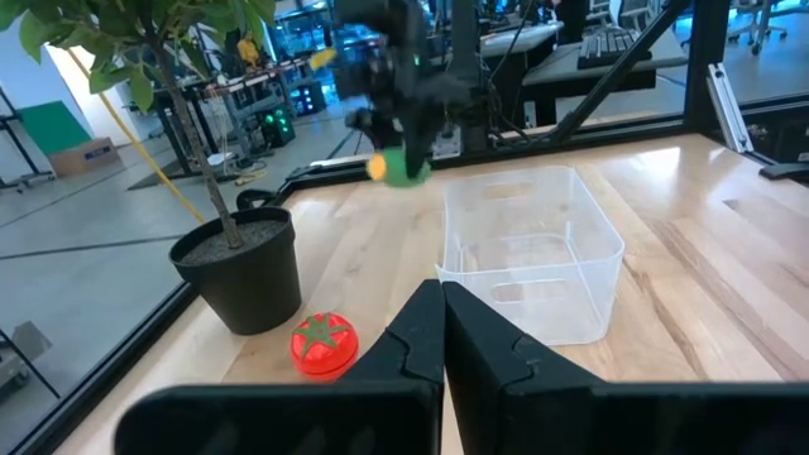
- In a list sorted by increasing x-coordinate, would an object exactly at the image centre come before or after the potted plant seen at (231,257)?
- After
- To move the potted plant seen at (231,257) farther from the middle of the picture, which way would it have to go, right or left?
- Left
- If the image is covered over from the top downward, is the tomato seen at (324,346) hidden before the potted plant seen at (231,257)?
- No
